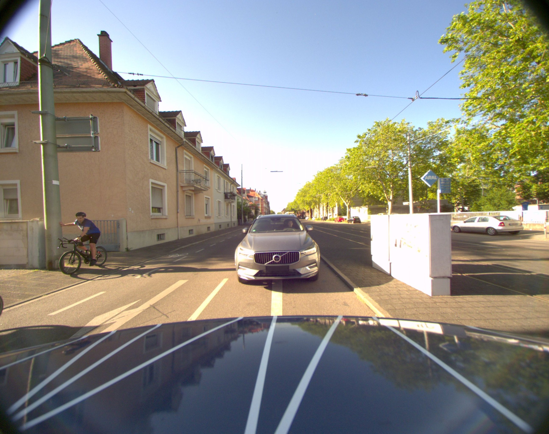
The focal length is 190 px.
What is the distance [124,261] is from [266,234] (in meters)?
6.26

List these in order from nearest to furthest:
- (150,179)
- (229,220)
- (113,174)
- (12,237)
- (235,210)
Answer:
(12,237) → (113,174) → (150,179) → (229,220) → (235,210)

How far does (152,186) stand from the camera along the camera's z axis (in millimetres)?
11587

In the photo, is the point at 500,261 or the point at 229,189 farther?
the point at 229,189

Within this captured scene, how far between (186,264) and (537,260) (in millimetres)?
11623

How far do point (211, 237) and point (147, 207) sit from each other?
629 centimetres

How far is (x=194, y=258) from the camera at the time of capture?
8578 mm

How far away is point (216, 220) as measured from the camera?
75.1ft

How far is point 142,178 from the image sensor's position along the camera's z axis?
10.5 m

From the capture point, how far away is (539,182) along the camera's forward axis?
4076 centimetres

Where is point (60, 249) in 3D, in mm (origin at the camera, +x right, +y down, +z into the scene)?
(-6221, 888, 5582)

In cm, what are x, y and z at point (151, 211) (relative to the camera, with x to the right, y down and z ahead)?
(-723, -44, 1122)

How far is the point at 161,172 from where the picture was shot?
12170mm

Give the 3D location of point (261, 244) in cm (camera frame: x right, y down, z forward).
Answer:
(-34, 58, 450)

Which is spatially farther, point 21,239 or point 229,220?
point 229,220

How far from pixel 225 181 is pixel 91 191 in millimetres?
18231

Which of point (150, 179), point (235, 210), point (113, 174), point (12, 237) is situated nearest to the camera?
point (12, 237)

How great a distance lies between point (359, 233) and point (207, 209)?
1522 centimetres

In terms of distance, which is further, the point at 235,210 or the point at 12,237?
the point at 235,210

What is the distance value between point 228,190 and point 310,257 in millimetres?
26721

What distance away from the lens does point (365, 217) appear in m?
43.0

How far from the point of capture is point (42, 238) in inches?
234

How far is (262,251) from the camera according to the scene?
3.99m
